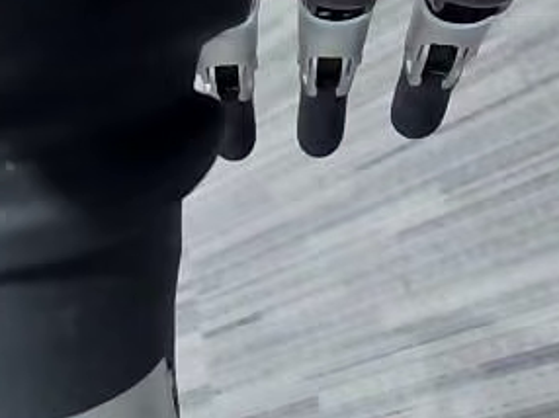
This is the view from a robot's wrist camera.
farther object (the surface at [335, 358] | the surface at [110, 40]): The surface at [335, 358]
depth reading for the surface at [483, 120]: 71.9 cm
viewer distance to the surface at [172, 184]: 6.2 cm
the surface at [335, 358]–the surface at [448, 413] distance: 14.0 cm
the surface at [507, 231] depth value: 66.2 cm
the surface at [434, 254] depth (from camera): 68.7 cm
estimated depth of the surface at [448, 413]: 62.0 cm
